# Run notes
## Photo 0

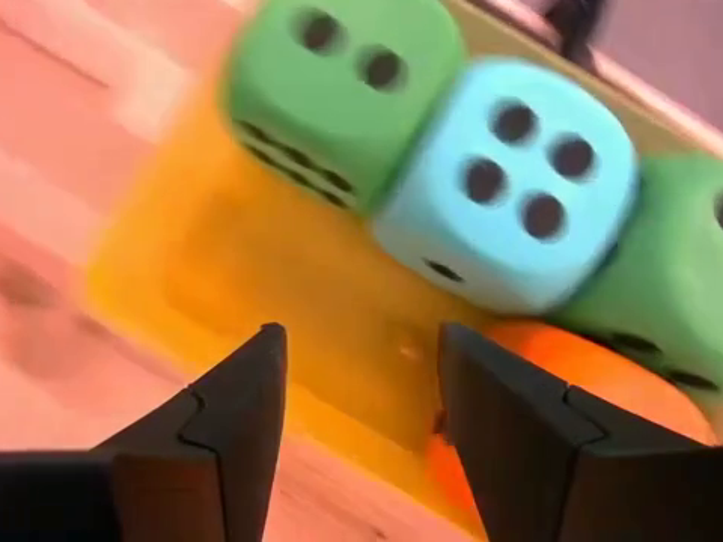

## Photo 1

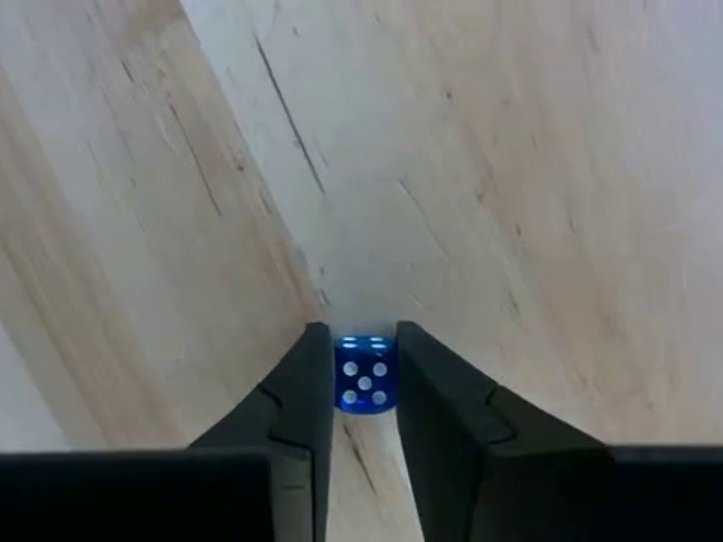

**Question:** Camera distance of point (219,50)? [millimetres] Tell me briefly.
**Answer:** It's roughly 106 mm from the lens.

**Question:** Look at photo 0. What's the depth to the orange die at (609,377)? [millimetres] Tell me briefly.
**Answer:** I'd estimate 184 mm.

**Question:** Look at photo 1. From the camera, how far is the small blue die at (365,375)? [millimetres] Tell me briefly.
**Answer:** Approximately 106 mm.

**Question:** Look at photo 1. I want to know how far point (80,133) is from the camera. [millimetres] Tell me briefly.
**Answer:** 107 mm or so.

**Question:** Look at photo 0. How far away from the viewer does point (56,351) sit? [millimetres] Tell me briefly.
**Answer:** Roughly 233 mm.

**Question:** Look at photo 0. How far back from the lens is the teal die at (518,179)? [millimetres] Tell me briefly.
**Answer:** That's 182 mm.

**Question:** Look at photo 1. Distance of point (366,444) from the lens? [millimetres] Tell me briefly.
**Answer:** Somewhere near 114 mm.

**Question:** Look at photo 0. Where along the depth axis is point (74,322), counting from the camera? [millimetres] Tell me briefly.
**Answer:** Depth: 235 mm.

